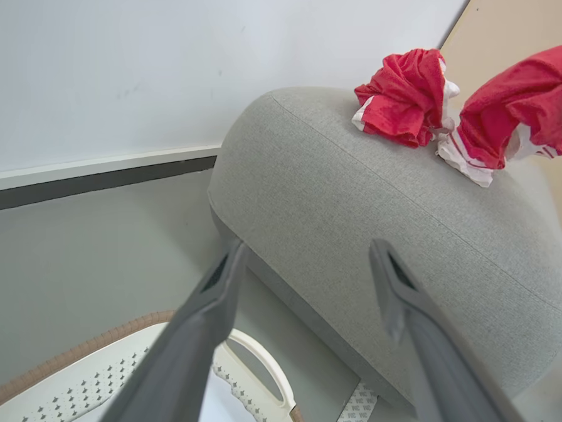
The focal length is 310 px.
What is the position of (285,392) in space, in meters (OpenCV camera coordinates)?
(0.005, 0.187, 0.304)

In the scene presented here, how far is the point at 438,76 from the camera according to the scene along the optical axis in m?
0.37

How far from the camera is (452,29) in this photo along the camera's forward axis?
1449mm

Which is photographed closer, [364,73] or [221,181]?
[221,181]

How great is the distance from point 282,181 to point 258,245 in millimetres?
123

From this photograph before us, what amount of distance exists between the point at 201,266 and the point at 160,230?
114 millimetres

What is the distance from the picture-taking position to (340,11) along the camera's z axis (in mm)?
822

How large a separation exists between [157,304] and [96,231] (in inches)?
7.31

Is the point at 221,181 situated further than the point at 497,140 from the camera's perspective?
Yes

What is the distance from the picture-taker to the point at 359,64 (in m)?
1.07

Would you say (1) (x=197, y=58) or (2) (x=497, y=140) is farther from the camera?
(1) (x=197, y=58)

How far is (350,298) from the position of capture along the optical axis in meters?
0.41

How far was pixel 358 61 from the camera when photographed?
3.440 feet

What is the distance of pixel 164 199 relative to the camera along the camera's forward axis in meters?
0.69

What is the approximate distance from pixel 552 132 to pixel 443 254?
0.19 metres

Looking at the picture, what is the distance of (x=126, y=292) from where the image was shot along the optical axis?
49.1cm

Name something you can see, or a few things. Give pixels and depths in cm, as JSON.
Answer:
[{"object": "bright red garment", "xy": [525, 105], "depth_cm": 33.5}, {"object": "grey fabric sofa", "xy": [401, 223], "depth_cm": 36.8}]

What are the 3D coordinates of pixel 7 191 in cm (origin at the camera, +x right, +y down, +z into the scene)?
(-44.2, -3.2, 50.6)
